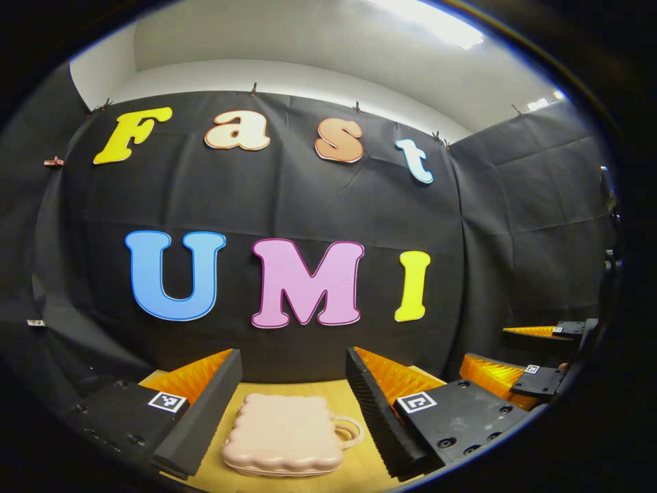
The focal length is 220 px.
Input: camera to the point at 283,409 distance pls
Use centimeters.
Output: 37.7 centimeters
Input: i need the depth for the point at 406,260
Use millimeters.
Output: 841 millimeters
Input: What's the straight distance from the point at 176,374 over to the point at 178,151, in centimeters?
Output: 78.3 centimeters
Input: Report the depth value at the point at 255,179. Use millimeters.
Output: 671 millimeters
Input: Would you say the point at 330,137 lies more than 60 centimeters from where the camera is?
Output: Yes
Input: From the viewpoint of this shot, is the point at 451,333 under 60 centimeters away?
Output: No
